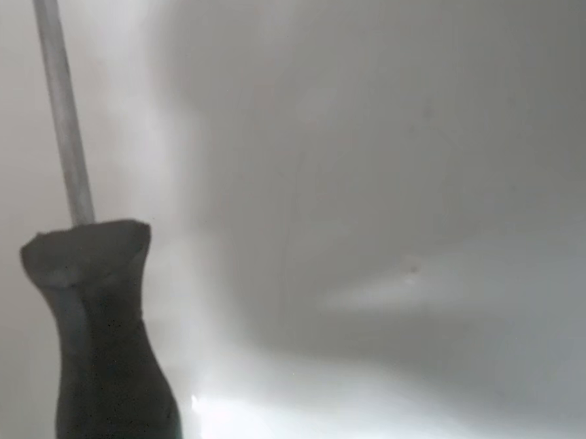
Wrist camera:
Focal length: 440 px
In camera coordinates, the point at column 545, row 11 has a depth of 9.2 cm.
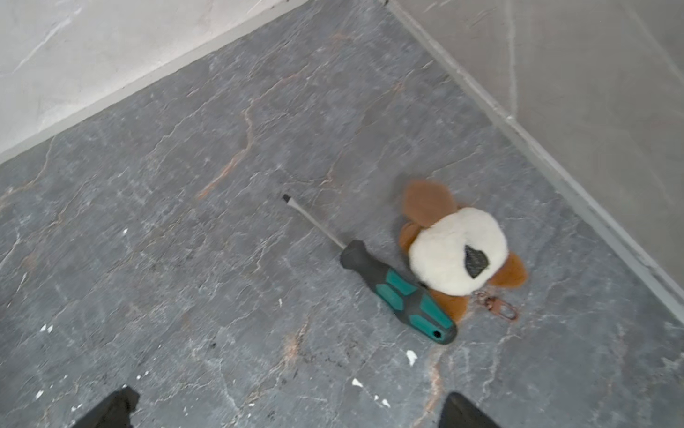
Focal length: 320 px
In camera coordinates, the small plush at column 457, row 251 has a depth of 25.7 cm.
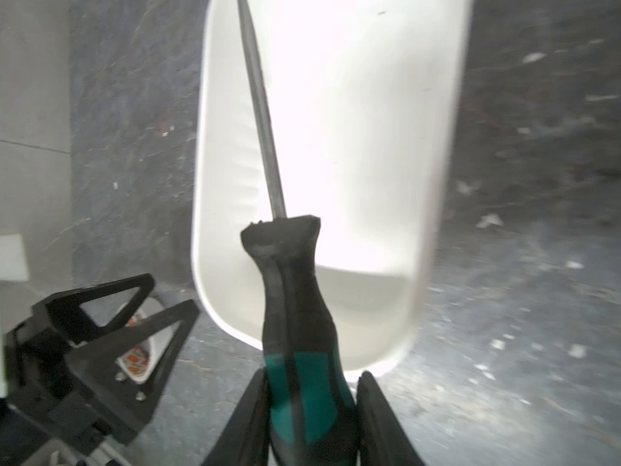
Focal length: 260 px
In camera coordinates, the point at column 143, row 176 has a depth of 35.0 cm.
